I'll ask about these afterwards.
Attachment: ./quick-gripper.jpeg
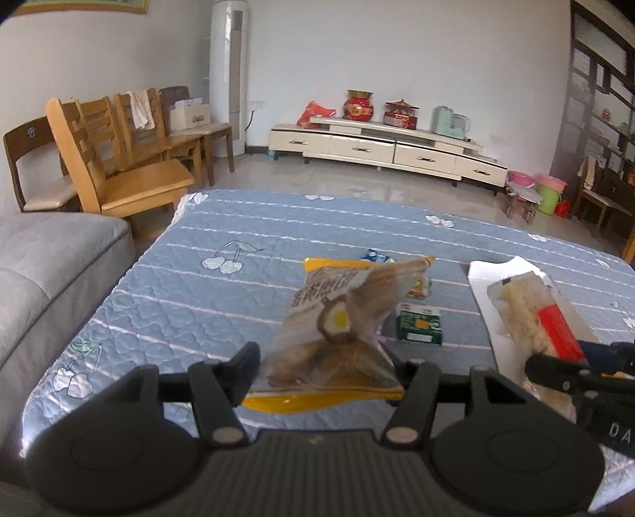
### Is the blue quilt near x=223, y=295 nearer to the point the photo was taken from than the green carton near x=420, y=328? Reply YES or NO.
NO

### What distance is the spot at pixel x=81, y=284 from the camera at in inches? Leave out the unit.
20.7

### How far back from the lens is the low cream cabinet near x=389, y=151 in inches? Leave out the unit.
93.8

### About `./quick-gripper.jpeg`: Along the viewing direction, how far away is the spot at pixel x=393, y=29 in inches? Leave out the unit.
73.7

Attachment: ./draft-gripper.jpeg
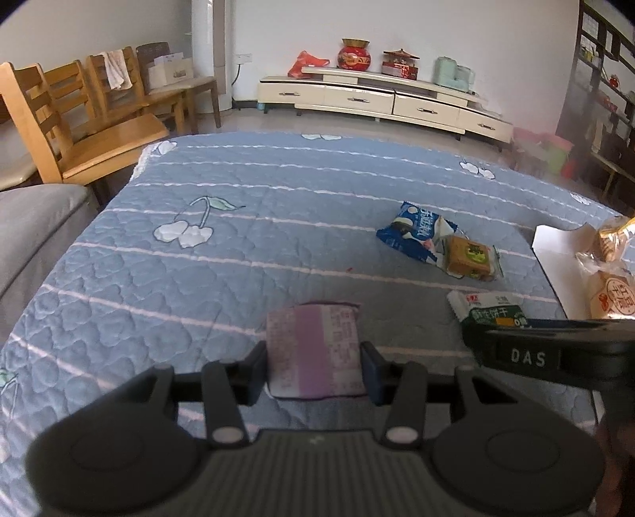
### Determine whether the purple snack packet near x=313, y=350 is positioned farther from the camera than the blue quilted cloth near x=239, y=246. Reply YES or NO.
NO

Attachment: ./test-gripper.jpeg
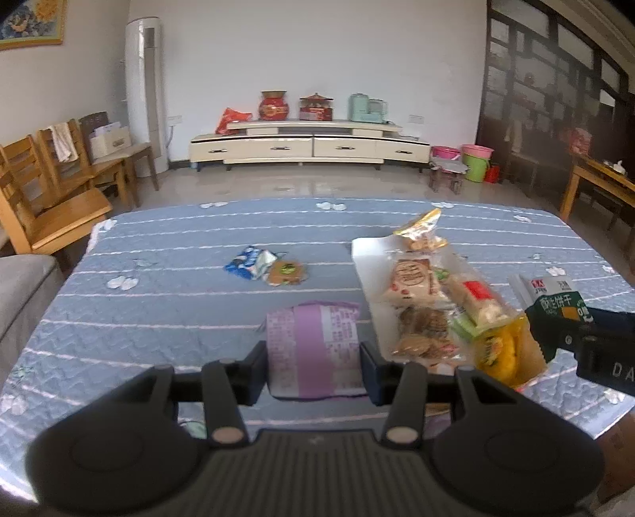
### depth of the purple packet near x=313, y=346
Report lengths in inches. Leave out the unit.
5.1

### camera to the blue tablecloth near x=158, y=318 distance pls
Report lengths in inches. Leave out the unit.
13.6

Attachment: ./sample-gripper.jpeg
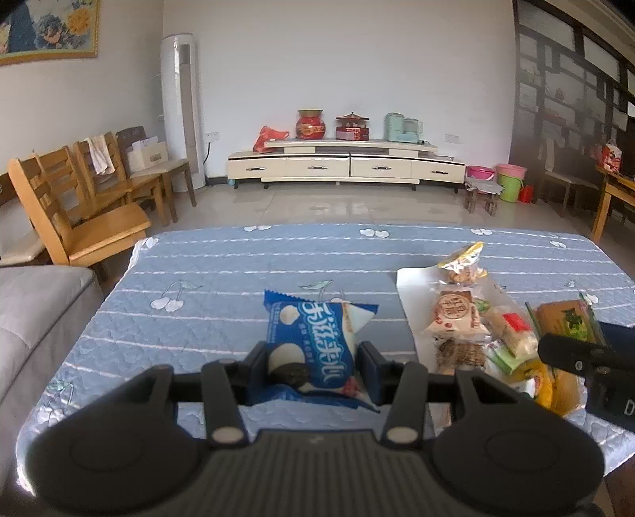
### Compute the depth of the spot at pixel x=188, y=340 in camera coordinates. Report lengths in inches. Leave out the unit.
14.7

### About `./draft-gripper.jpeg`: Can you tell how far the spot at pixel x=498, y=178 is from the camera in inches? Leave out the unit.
16.0

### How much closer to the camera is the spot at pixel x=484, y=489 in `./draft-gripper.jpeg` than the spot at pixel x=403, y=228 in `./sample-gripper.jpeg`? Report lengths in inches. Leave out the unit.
24.6

